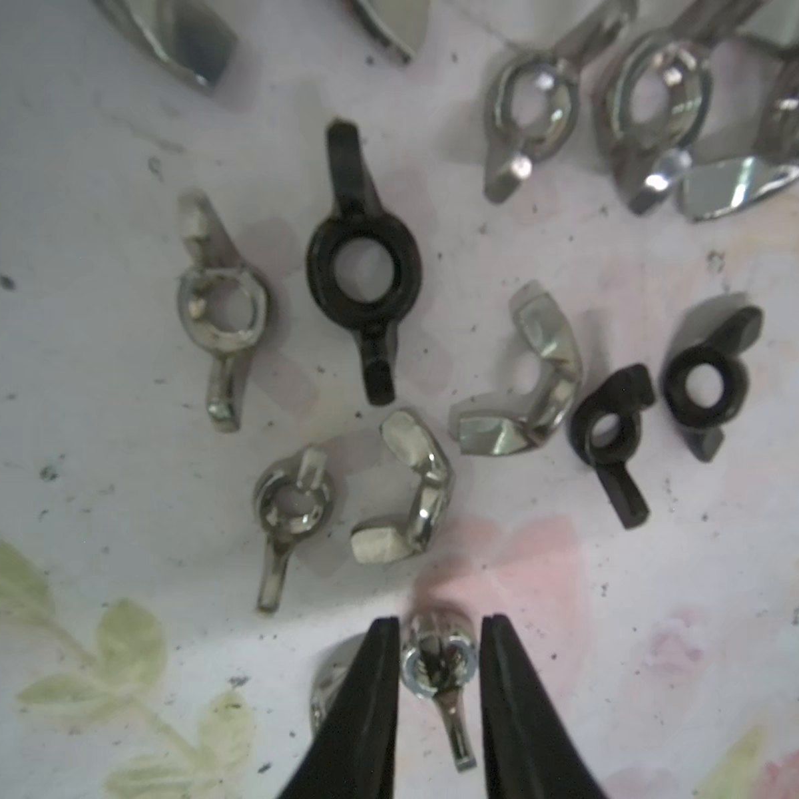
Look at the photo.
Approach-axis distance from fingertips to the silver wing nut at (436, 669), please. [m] About 0.006 meters.
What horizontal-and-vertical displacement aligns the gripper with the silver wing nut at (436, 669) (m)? Left: 0.001 meters; down: 0.018 meters.
